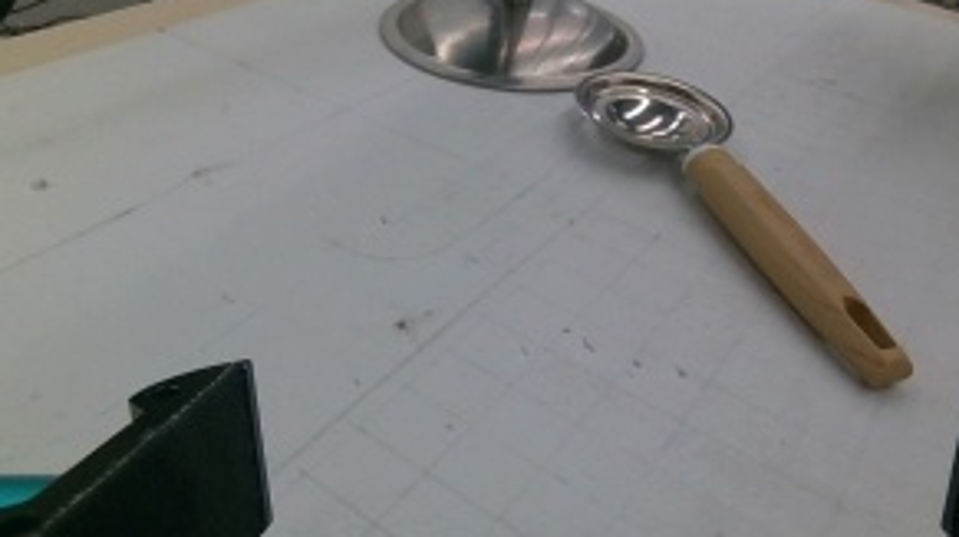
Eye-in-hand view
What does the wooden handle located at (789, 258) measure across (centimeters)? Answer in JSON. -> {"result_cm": 1.9}
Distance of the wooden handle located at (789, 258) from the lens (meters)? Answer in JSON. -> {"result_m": 0.251}
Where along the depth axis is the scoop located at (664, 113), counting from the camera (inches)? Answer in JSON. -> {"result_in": 13.4}
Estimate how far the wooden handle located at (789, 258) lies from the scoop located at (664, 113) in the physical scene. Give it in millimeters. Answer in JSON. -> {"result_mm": 123}
